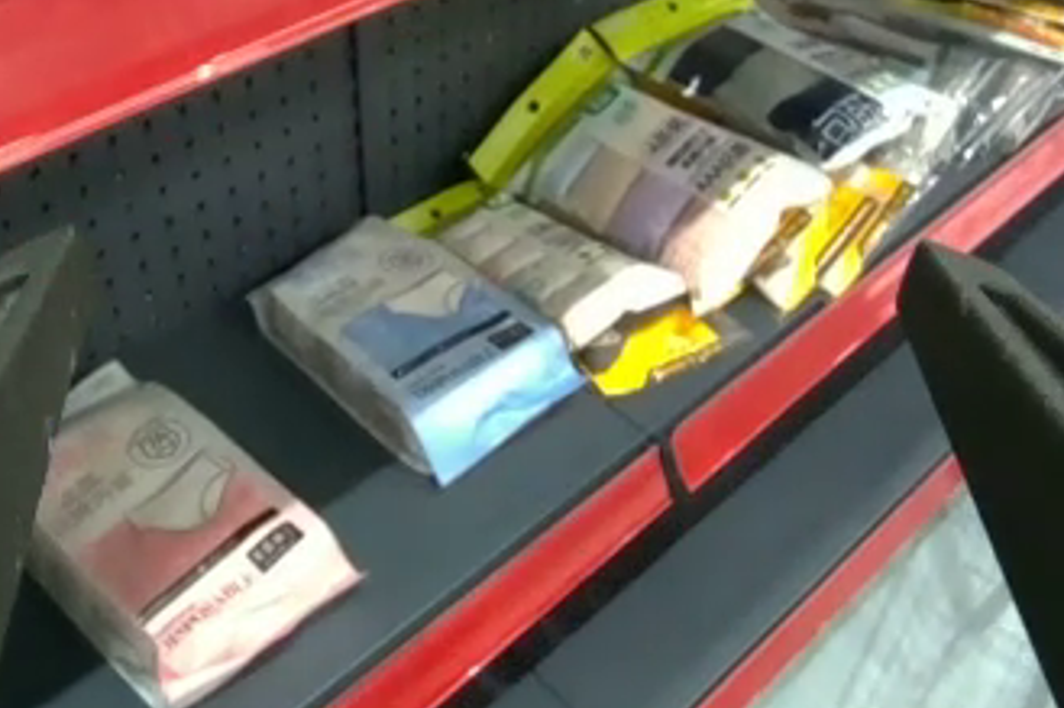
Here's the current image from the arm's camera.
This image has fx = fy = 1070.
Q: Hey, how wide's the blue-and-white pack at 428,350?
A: My estimate is 13 centimetres.
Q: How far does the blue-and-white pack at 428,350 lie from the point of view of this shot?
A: Its depth is about 67 centimetres.
